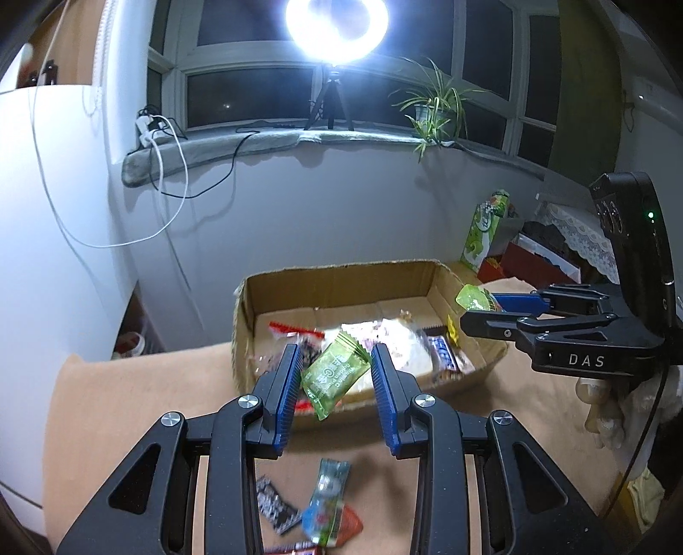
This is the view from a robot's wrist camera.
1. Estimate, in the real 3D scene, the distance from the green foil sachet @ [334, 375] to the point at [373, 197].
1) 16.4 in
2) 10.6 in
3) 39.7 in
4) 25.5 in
4
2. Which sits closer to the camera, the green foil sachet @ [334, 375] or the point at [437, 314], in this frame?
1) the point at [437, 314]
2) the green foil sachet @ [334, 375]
2
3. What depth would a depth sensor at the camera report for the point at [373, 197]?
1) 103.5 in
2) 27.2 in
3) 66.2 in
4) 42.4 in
2
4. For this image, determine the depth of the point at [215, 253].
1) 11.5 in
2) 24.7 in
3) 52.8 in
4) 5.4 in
2
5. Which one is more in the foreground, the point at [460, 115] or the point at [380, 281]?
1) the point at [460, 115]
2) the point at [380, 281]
2
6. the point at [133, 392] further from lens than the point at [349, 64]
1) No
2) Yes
1
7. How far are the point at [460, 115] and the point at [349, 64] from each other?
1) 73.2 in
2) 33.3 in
2
